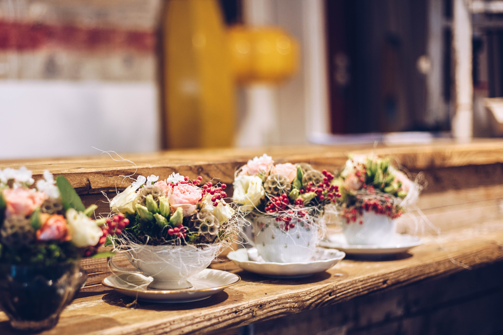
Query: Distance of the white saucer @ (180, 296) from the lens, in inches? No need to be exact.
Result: 36 inches
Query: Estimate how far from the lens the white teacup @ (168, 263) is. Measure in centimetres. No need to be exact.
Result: 91 centimetres
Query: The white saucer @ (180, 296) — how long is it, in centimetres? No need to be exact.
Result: 15 centimetres
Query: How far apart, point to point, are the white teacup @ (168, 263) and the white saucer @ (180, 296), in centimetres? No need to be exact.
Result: 4 centimetres
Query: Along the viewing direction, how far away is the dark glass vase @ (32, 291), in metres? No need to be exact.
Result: 0.80 metres
